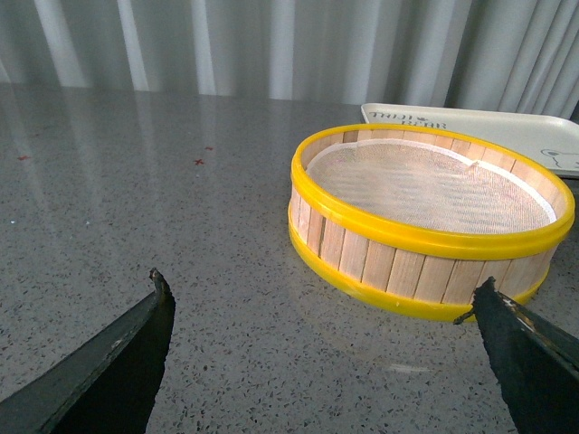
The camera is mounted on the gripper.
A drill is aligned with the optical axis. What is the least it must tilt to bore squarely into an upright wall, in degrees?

31 deg

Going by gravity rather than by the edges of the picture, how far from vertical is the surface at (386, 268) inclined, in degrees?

0 deg

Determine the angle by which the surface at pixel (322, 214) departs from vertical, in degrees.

3 deg

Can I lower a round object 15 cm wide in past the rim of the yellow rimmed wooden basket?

yes

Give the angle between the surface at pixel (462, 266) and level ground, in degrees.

89 deg

